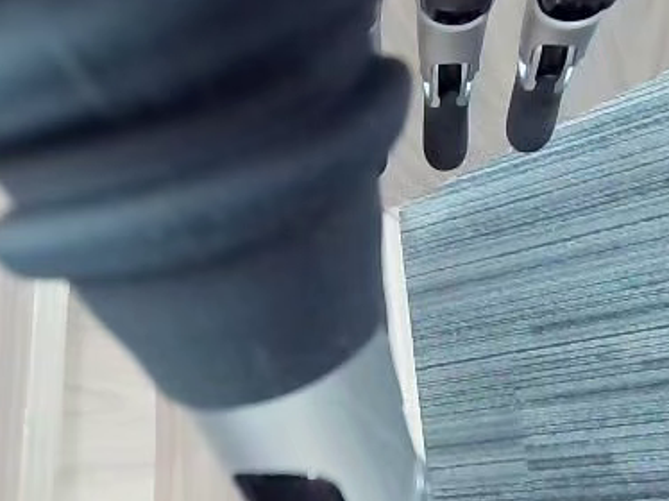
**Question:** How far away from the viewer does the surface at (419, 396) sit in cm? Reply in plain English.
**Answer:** Roughly 62.3 centimetres.

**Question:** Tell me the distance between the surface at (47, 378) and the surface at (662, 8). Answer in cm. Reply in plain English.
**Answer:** Around 52.5 centimetres, point to point.

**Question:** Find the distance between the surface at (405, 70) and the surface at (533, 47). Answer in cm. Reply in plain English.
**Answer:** Looks like 9.8 centimetres.

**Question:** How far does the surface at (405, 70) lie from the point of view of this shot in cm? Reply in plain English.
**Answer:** About 6.5 centimetres.

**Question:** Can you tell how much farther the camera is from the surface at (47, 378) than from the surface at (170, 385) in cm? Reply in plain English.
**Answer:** Looks like 18.6 centimetres.

